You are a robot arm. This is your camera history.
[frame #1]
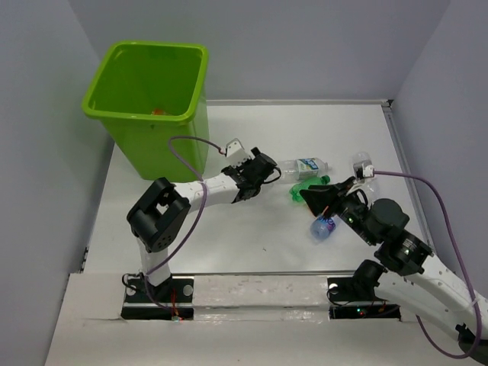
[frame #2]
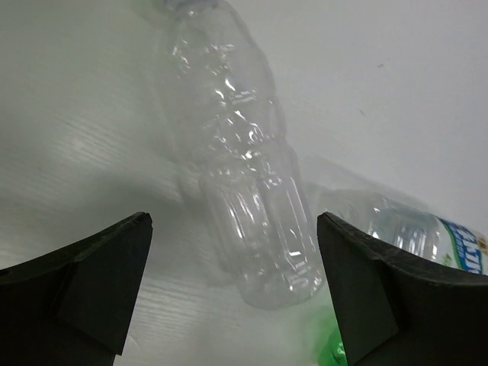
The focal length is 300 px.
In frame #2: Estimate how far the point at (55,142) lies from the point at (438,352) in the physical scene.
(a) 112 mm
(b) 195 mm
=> b
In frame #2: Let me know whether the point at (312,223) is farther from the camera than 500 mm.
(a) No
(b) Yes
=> a
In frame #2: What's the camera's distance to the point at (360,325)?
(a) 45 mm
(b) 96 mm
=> b
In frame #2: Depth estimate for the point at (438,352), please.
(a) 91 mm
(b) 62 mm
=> b
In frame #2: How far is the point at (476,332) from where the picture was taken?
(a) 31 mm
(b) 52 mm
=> b
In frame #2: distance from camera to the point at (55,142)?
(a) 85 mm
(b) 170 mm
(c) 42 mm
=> b
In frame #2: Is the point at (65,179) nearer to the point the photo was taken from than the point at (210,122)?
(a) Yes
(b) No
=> a
